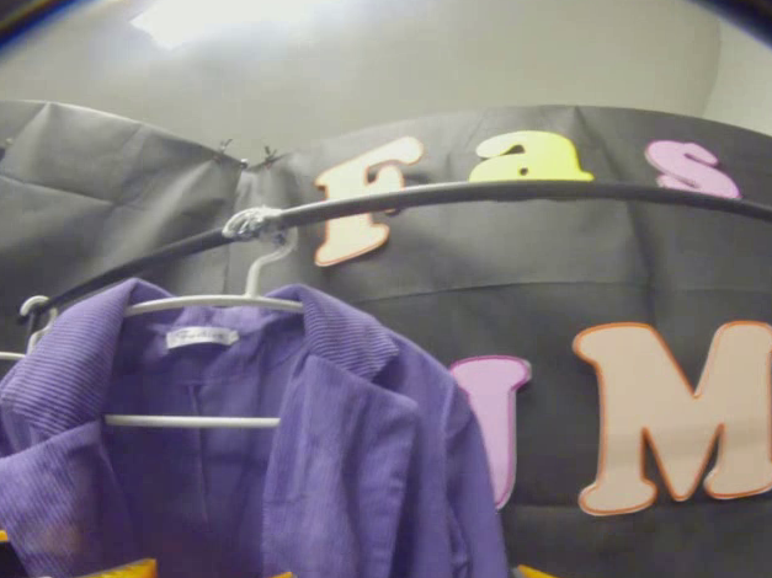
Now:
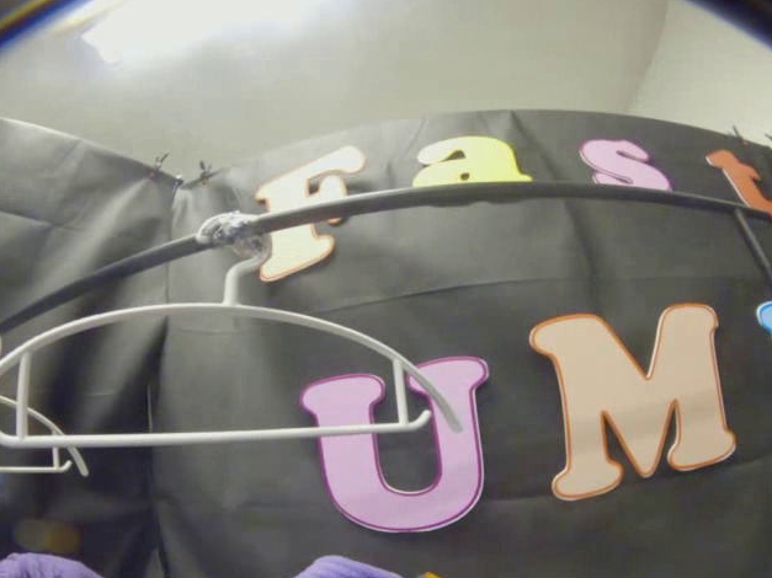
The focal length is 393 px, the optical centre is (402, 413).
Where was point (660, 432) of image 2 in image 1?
[701, 455]
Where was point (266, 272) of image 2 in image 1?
[321, 257]
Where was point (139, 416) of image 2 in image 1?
[183, 396]
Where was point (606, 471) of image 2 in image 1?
[638, 490]
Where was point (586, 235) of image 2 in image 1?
[646, 240]
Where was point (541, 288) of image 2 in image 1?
[593, 292]
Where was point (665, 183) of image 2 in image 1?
[733, 191]
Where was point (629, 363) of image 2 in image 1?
[678, 379]
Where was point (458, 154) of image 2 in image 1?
[518, 148]
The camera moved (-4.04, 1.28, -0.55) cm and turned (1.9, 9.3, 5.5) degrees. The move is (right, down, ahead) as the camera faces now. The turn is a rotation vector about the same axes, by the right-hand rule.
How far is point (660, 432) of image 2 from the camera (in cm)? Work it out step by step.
Match in image 1: (701, 455)
Lens distortion: too large to triangulate
Depth by eye ≈ 51.4 cm
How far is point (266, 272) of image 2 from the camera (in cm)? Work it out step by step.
Match in image 1: (321, 257)
Lens distortion: too large to triangulate
Depth by eye ≈ 70.5 cm
